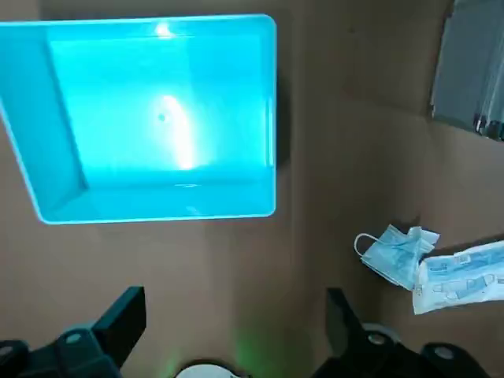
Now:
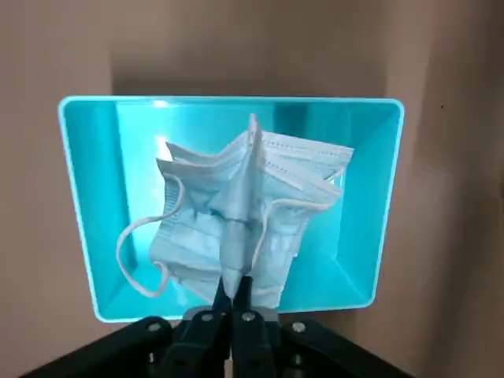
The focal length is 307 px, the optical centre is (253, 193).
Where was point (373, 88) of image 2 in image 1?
[279, 13]
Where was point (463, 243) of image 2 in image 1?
[389, 168]
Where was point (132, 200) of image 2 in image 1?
[75, 129]
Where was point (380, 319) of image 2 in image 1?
[314, 241]
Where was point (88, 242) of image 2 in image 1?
[23, 154]
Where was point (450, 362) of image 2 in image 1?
[387, 285]
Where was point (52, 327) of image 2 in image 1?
[27, 241]
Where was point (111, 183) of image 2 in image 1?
[49, 111]
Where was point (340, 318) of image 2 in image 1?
[275, 239]
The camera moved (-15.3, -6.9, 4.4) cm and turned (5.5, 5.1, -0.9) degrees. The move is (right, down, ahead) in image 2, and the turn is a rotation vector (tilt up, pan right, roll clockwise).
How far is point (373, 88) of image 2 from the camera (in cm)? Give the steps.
Match in image 1: (279, 13)
Lens distortion: small
Without the rotation = (279, 13) rotated by (-5.5, -5.1, 0.9) degrees = (253, 51)
Disparity in x = 253 − 373 = -120 px
Pixels from centre = 253 − 253 = 0 px
Depth = (focal length × move right − pixels from centre × move ahead) / disparity = (307 × (-15.3) − 0 × 4.4) / (-120) = (-4697.1 − 0) / (-120) = -4697.1 / (-120) = 39.1 cm
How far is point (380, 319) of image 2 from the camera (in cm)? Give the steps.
Match in image 1: (314, 241)
Lens distortion: small
Without the rotation = (314, 241) rotated by (-5.5, -5.1, 0.9) degrees = (286, 272)
Disparity in x = 286 − 380 = -94 px
Pixels from centre = 286 − 253 = 33 px
Depth = (focal length × move right − pixels from centre × move ahead) / disparity = (307 × (-15.3) − 33 × 4.4) / (-94) = (-4697.1 − 145.2) / (-94) = -4842.3 / (-94) = 51.5 cm
